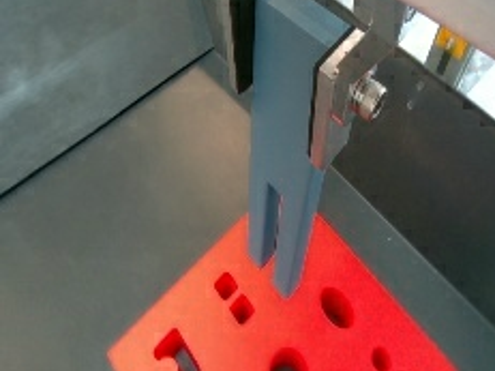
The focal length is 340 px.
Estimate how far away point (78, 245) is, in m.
0.40
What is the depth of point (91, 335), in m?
0.35
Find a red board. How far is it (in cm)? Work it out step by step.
Pixel: (206, 367)
Edge pixels: (127, 334), (423, 334)
Apparent span = 423 - 127 = 296 px
Physical span ≈ 28.0 cm
Distance from the camera = focal length * physical span / apparent span = 340 * 28.0 / 296 = 32.2 cm
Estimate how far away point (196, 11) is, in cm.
55.3
